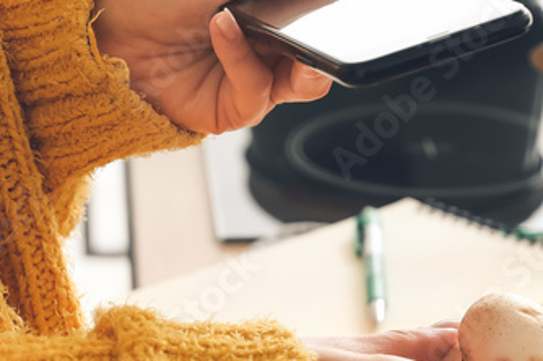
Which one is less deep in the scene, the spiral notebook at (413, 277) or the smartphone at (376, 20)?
The smartphone
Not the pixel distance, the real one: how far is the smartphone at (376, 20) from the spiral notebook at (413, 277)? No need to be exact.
13 inches
